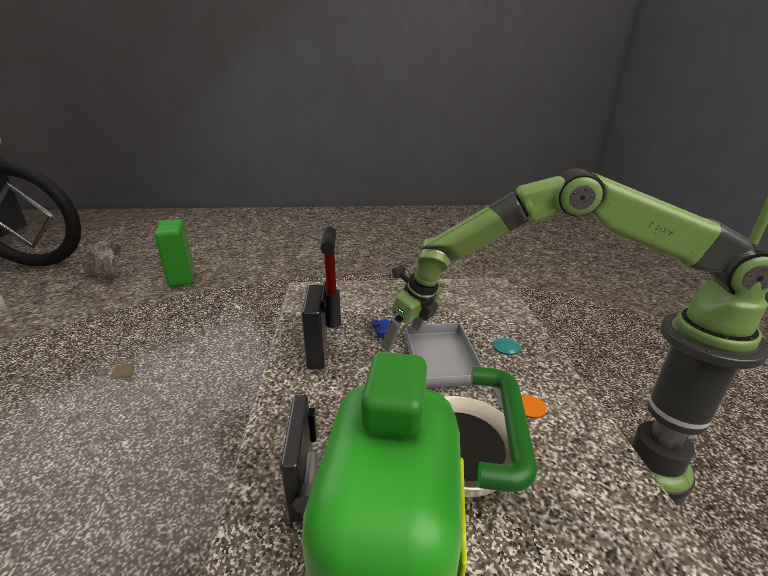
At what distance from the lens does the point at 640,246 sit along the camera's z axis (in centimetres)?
375.7

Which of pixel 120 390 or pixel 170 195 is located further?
pixel 170 195

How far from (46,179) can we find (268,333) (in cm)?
210.7

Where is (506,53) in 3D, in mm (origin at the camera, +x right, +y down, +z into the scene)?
(1248, -2388, 4182)

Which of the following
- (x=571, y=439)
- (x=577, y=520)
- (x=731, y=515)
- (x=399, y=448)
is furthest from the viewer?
(x=731, y=515)

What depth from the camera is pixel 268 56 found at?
4.054m

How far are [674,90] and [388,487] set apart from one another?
181.58 inches

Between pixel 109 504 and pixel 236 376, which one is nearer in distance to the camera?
pixel 109 504

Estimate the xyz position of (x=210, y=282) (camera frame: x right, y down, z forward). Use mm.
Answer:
(-1282, -41, 3035)

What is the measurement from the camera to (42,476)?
1.573 meters

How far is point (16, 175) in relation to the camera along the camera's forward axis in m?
2.917

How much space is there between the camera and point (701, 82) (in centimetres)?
334.6

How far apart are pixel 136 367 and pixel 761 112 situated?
4314 mm

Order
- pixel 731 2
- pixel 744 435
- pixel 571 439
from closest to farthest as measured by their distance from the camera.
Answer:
1. pixel 571 439
2. pixel 744 435
3. pixel 731 2

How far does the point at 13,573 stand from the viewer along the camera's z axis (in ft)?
4.163

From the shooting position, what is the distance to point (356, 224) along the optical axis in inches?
166.54

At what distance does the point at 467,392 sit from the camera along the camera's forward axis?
0.845 m

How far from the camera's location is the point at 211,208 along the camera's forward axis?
4.679 meters

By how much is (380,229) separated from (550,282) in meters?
1.726

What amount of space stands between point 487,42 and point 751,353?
4.280m

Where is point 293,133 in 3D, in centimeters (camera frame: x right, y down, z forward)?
(-96.9, -165.4, 439.6)

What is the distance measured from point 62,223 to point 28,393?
115.50 inches

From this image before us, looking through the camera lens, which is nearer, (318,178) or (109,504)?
(109,504)
